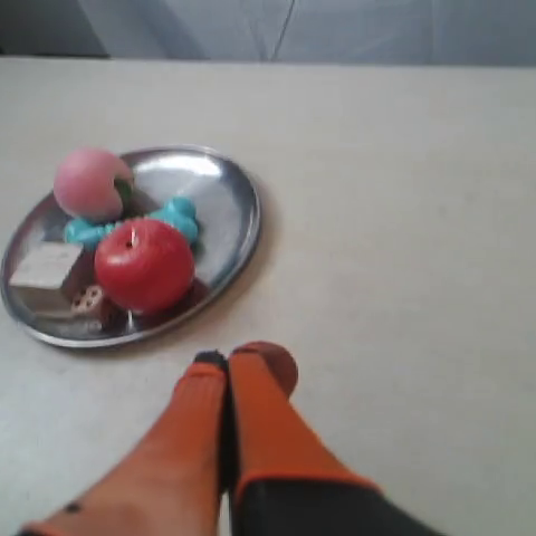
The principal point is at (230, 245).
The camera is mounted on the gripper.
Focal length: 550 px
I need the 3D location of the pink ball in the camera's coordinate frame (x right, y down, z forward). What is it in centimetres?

(-14.1, -5.0, 53.0)

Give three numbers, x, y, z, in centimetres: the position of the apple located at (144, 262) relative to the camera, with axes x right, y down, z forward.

(-6.7, 1.4, 42.5)

